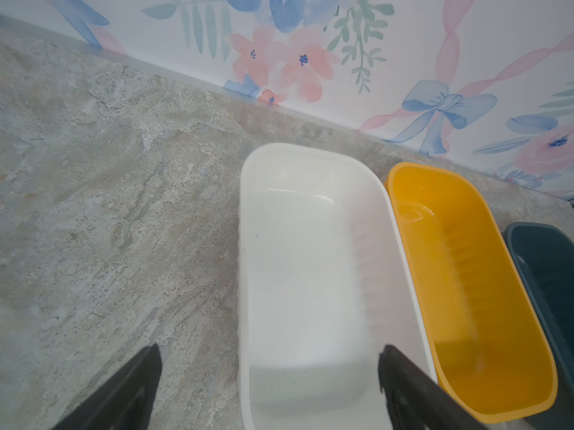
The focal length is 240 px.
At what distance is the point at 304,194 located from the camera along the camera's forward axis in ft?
0.991

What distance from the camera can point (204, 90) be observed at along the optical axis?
321 millimetres

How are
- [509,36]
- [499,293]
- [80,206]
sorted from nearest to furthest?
[80,206] < [499,293] < [509,36]

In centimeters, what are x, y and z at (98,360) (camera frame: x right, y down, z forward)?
(-14.6, 10.5, 17.3)

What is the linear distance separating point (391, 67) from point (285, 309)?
331 mm

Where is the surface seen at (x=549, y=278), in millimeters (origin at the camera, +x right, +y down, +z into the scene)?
(385, 87, 384)

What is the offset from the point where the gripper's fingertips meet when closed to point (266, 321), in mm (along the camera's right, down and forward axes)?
(-13, 43, 138)

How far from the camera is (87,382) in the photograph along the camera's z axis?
16.6 centimetres

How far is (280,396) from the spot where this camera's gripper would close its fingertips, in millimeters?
152

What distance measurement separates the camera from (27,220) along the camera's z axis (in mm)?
189

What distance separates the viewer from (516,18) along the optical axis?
308mm

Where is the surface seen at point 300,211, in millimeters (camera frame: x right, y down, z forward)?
(14, -3, 293)

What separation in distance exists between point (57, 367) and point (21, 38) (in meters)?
0.329

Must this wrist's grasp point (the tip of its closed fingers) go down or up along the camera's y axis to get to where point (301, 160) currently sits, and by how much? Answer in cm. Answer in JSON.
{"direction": "up", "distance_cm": 10.7}

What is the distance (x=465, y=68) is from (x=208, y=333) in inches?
17.66

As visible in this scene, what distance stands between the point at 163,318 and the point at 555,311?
0.523 m

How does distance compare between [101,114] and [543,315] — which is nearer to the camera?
[101,114]

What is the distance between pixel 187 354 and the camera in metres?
0.197

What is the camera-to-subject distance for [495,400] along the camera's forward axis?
23.9cm

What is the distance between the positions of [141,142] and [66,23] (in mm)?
185

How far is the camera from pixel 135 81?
285 mm

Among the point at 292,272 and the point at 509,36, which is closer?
the point at 292,272

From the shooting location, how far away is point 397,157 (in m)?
0.419

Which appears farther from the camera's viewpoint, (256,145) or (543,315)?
(543,315)

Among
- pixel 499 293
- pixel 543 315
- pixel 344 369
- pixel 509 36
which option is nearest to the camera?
pixel 344 369

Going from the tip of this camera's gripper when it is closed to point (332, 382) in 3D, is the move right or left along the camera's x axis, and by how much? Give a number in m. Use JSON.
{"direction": "right", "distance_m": 0.050}

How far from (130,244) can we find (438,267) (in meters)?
0.379
